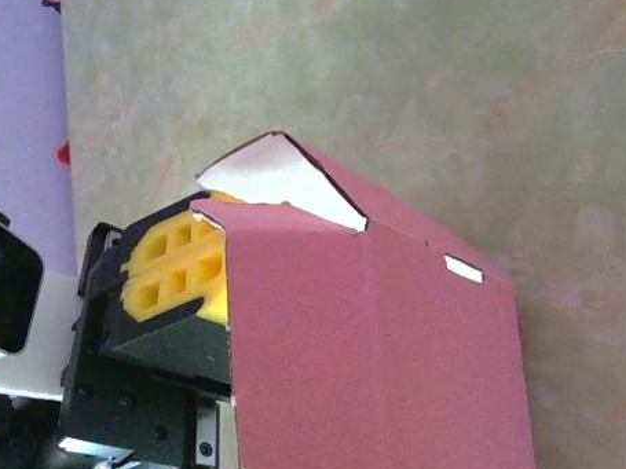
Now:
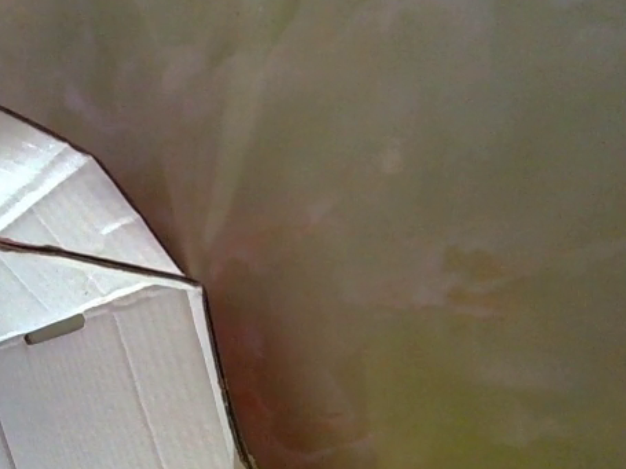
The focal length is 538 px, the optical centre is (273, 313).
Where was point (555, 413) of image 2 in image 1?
out of view
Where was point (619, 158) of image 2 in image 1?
out of view
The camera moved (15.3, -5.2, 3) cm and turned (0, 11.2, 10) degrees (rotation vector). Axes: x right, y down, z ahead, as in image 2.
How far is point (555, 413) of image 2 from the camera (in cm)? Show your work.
Same point in image 1: out of view, so can't triangulate
Depth by eye ≈ 6.8 cm
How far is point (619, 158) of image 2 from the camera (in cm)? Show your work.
Same point in image 1: out of view, so can't triangulate
Depth by eye ≈ 5.7 cm
